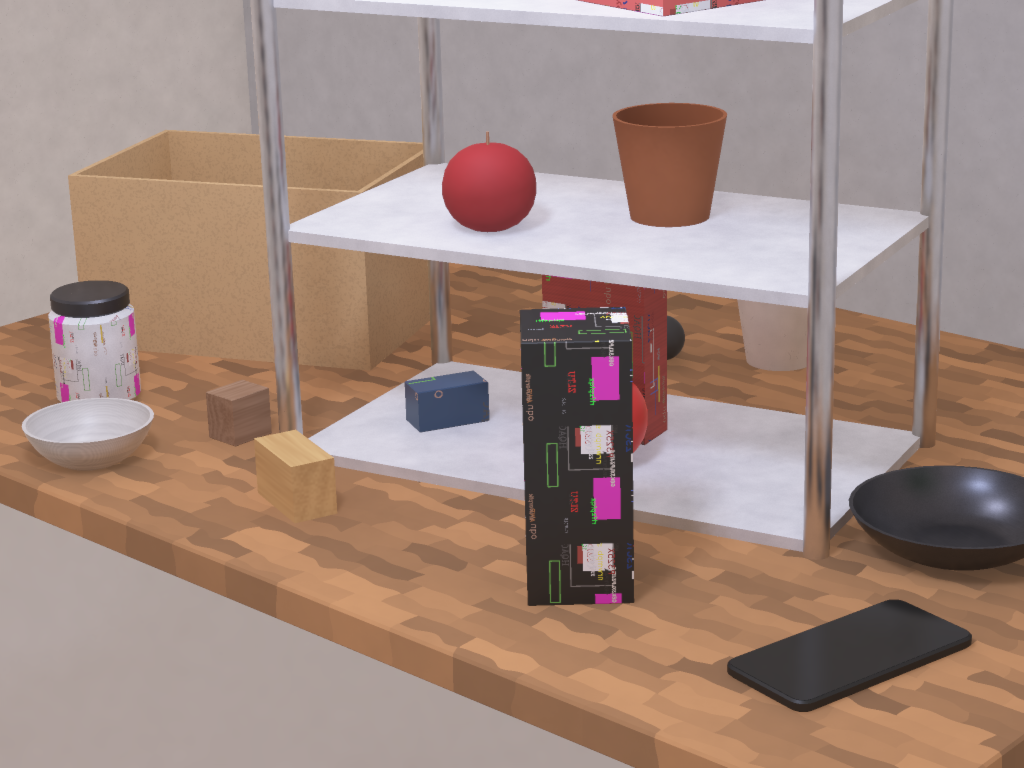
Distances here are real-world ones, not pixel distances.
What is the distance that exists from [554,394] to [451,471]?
289 millimetres

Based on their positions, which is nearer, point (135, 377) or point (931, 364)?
point (931, 364)

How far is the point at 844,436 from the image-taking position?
69.48 inches

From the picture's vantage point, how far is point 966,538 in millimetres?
1576

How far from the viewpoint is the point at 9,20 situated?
4.79 m

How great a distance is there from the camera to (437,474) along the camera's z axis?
1710 millimetres

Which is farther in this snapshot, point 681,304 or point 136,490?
point 681,304

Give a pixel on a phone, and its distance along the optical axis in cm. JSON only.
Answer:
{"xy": [848, 654], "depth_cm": 139.5}

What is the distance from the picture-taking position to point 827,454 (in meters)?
1.53

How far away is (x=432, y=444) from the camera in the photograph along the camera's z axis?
5.816ft

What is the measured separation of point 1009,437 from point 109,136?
3612mm

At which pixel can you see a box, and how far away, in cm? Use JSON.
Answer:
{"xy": [447, 401], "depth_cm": 180.0}

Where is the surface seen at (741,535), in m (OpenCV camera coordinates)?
(0.171, 0.113, 1.592)

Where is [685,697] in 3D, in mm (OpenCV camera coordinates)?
(111, 200, 1362)

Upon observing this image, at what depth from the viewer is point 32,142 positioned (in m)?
4.91

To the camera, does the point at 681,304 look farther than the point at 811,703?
Yes

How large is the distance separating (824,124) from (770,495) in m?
0.33

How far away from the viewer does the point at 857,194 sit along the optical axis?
4.16 meters

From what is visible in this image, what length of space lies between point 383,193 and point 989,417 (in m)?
0.55
